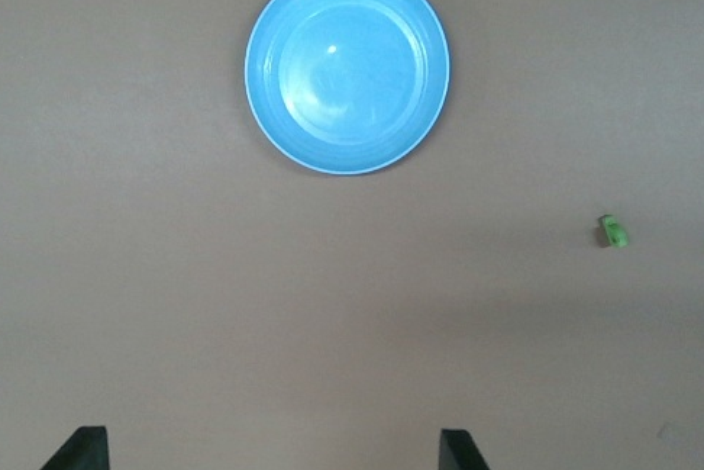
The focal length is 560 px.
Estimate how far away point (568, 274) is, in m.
0.59
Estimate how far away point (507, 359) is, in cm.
60.6
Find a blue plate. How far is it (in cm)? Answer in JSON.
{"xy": [346, 68], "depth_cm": 56.8}
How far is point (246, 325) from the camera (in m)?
0.62
